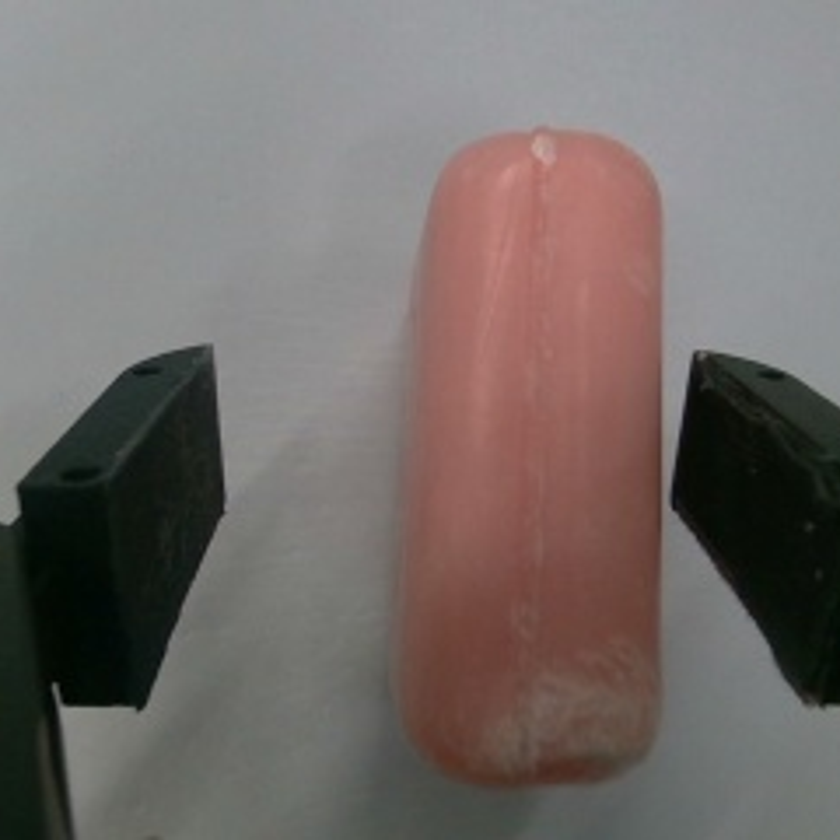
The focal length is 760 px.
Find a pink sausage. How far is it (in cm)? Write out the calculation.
Location: (530, 610)
Opposite edges: (528, 134), (528, 782)
Size in pixels = 782 - 134 = 648 px
True size ≈ 7.5 cm
Distance = focal length × true size / size in pixels = 760 × 7.5 / 648 = 8.8 cm
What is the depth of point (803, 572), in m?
0.077
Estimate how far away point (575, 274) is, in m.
0.089
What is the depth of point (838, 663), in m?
0.075
